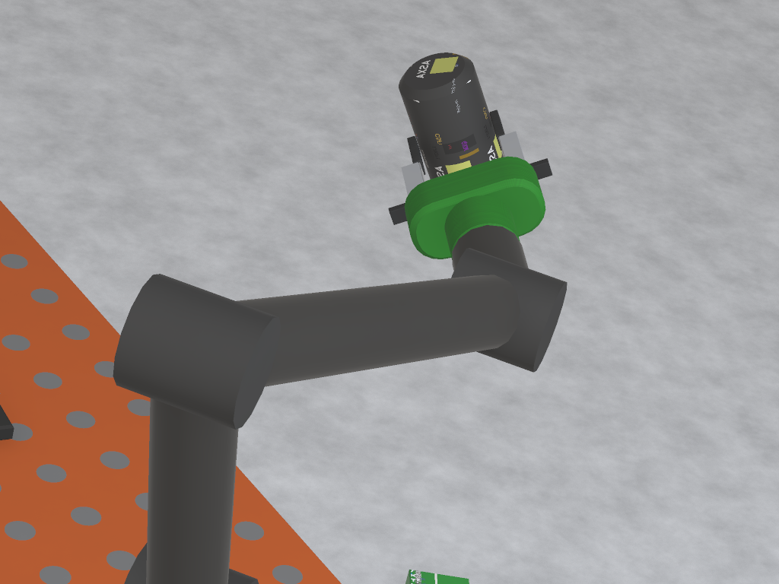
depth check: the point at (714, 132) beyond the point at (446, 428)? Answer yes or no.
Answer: Yes.
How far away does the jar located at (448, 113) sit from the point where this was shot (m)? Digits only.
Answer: 2.09
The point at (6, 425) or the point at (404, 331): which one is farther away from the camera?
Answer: point at (6, 425)
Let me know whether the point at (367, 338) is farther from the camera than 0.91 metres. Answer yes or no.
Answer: Yes.
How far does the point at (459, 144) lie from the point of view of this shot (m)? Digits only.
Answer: 2.10
